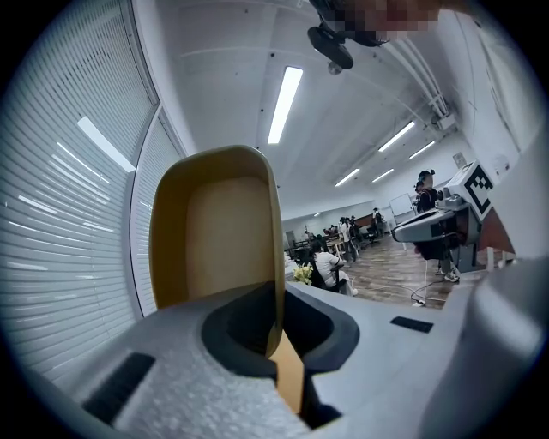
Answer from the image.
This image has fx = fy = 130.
Operator: Which is more close to camera, point (357, 124) or the tray near (218, 231)?
Robot: Should be the tray near (218, 231).
Operator: what is distance between point (357, 124) and the tray near (218, 231)
Robot: Looks like 445 centimetres.
Operator: Looking at this photo, what's the depth of point (276, 147)?
Robot: 329 centimetres or so.
Operator: Find the distance between point (172, 243) and the camera.
Robot: It's about 13 centimetres away.
Operator: How far apart, point to point, are point (338, 135) and point (172, 243)?
Robot: It's about 437 centimetres.
Operator: Please report the distance between the lens and point (260, 118).
Robot: Maybe 231 centimetres.
Operator: depth of point (238, 202)
Robot: That's 14 centimetres.
